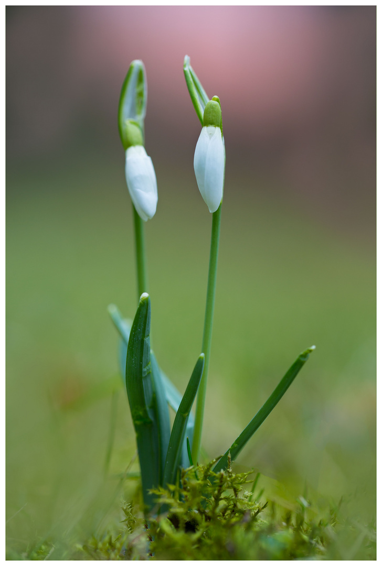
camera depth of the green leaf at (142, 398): 0.138 meters
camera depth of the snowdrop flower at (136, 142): 0.141 meters
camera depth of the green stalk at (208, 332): 0.138 meters
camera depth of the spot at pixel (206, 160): 0.125 meters
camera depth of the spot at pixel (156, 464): 0.148 meters
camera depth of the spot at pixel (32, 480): 0.199 meters
